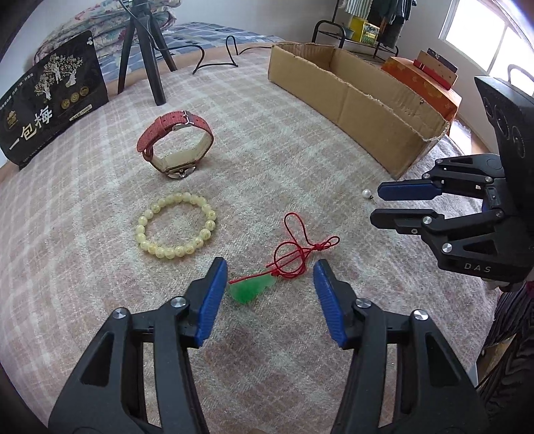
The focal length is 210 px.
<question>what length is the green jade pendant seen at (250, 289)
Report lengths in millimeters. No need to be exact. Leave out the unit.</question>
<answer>30</answer>
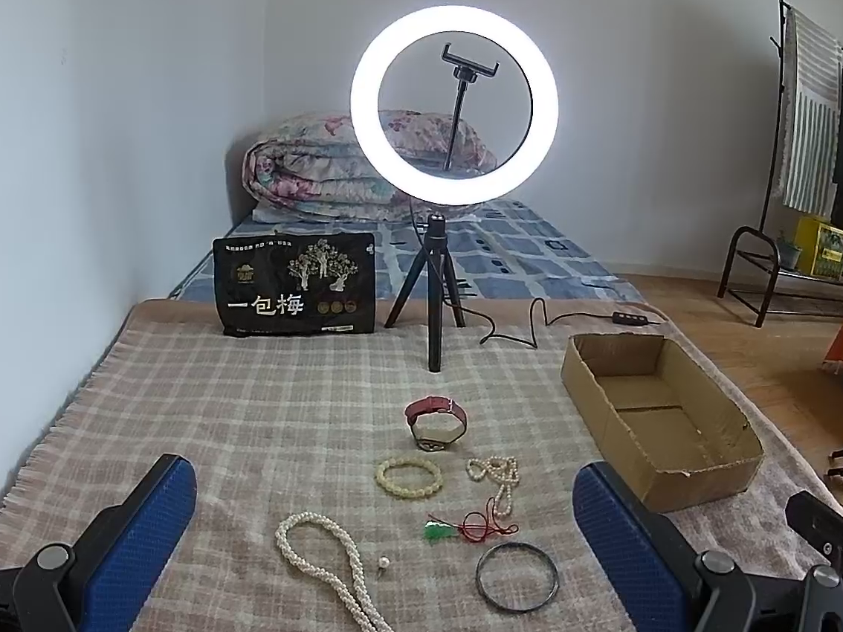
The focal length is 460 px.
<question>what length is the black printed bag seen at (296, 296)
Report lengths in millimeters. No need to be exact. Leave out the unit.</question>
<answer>232</answer>
